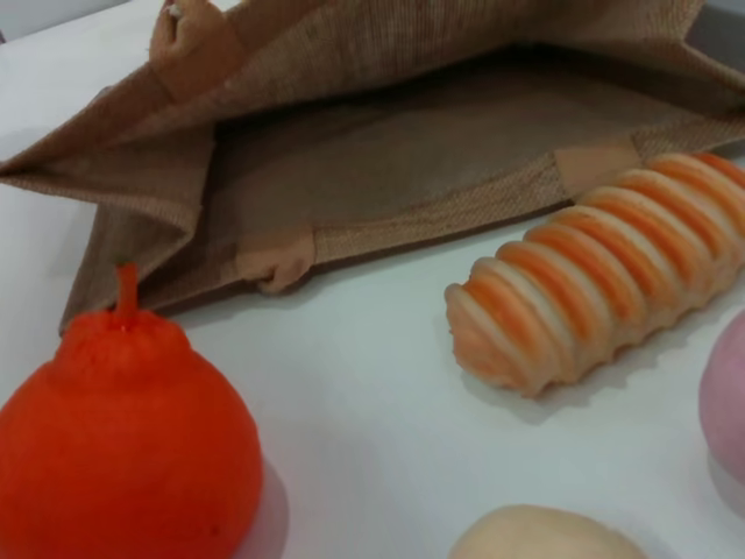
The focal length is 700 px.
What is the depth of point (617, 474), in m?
0.226
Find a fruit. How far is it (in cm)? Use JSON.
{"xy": [122, 443], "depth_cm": 18.8}
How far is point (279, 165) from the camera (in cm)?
39.9
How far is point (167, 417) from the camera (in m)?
0.196
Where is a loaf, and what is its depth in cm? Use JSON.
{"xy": [594, 291], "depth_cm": 24.5}
